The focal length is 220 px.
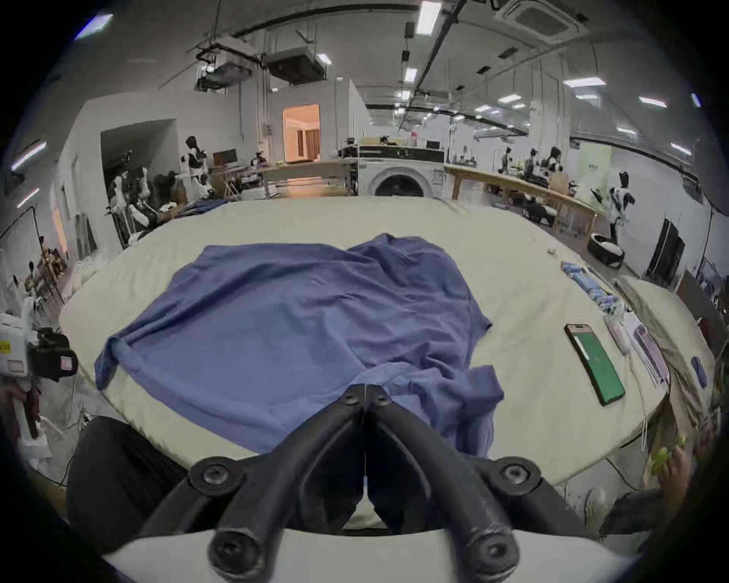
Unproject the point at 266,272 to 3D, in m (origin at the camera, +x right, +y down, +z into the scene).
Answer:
(-0.176, -0.034, 0.362)

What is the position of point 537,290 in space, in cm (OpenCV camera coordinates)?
(36.4, -0.3, 36.2)

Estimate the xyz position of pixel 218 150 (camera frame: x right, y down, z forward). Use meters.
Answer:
(-3.730, -3.610, 3.903)

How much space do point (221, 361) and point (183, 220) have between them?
3.619 ft

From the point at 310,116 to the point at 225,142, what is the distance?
2.497 meters

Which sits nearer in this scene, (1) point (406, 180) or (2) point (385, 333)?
(2) point (385, 333)

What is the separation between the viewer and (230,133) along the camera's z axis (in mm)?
4047

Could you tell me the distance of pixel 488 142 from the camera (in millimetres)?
5558

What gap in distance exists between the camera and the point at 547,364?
217 mm

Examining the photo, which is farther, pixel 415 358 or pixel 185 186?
pixel 185 186

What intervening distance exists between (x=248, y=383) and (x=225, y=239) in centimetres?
53.9

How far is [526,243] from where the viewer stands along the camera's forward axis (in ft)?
1.895

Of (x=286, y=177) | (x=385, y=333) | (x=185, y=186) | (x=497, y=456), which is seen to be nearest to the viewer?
(x=497, y=456)

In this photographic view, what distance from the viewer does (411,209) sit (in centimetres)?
78.8

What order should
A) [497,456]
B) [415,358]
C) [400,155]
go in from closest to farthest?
[497,456] < [415,358] < [400,155]

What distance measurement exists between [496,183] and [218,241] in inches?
65.18

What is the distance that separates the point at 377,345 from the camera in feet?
0.825

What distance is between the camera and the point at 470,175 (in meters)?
1.231

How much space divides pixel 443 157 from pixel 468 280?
4.172 feet

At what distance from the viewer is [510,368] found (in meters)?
0.222

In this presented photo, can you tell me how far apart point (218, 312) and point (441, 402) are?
331mm

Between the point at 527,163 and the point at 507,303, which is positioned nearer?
the point at 507,303

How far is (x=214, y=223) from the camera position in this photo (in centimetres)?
72.6
